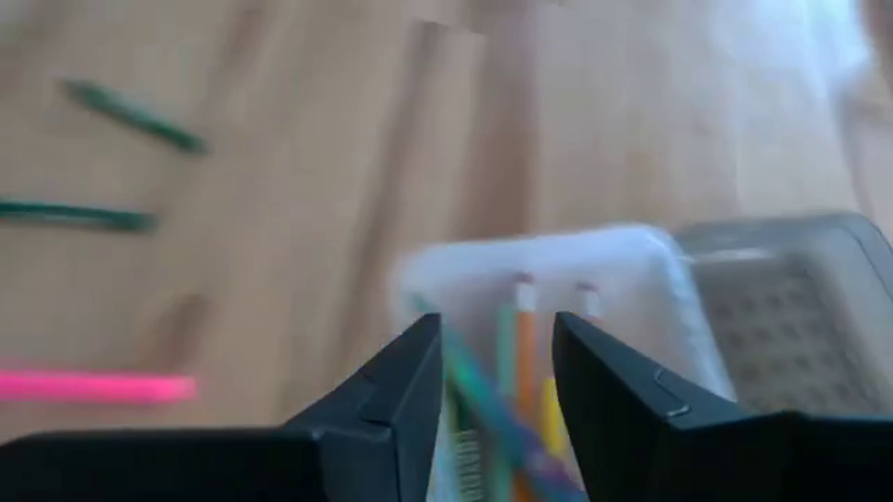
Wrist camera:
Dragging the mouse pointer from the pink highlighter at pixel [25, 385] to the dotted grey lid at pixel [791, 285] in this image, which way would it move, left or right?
Right.

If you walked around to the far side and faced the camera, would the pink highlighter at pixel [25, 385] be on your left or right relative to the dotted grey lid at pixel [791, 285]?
Right.

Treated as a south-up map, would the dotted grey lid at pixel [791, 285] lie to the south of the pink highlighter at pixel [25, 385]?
Yes.

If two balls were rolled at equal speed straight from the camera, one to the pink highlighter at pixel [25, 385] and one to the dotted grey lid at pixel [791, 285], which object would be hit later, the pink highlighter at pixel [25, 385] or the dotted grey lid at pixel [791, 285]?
The dotted grey lid.

